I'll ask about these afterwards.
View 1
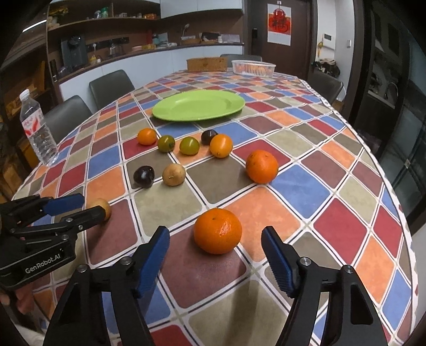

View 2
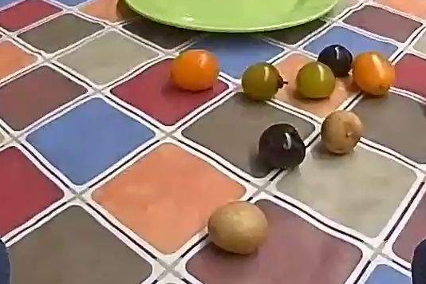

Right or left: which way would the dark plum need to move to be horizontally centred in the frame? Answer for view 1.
Right
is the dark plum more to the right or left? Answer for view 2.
Right
